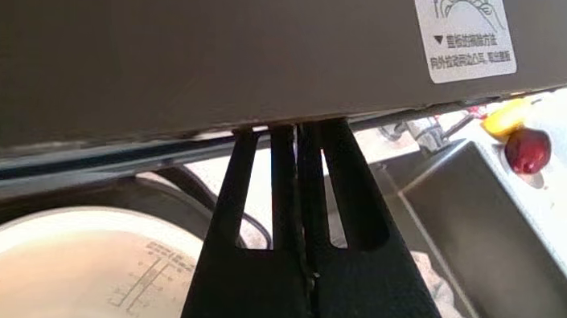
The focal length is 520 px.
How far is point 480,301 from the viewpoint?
1.073 meters

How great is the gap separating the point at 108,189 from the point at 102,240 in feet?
0.121

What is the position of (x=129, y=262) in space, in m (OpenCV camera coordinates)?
(-0.120, 0.080, 0.403)

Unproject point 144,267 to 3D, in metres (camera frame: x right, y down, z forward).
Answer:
(-0.111, 0.086, 0.411)

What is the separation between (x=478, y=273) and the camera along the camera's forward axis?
3.511 ft

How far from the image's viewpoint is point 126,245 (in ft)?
1.238

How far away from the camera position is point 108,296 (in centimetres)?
43.4

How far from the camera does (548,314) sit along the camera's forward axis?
0.987 m

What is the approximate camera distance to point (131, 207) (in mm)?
374

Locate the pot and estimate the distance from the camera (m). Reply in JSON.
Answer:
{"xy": [41, 301], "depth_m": 0.401}

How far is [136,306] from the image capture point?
0.443 metres

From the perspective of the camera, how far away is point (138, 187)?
386 mm
